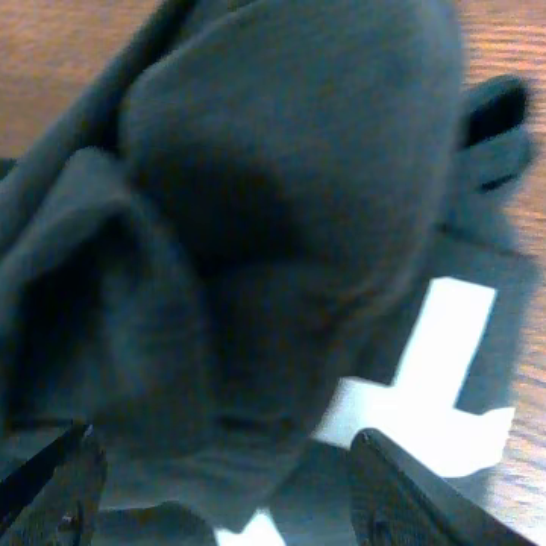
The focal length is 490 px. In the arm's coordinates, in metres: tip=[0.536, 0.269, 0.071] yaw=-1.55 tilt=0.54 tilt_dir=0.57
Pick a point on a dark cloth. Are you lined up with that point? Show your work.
Dark cloth: pixel (138, 281)
Going straight down, the gripper lands at: (251, 421)
Error right in the image ≈ -0.025 m
Error up in the image ≈ 0.034 m
Image right, in the arm's axes = (cos(yaw), sin(yaw)) = (cos(-1.55), sin(-1.55)) = (0.021, -1.000)
Image up, in the arm's axes = (-sin(yaw), cos(yaw)) = (1.000, 0.021)
Move = error right * image right + error up * image up = -0.025 * (0.021, -1.000) + 0.034 * (1.000, 0.021) = (0.033, 0.026) m
Target = tip + move = (0.536, 0.269) + (0.033, 0.026) = (0.569, 0.295) m
Length of the move = sqrt(0.033^2 + 0.026^2) = 0.042 m
Lined up (within 0.02 m)? 0.042 >= 0.02, so no
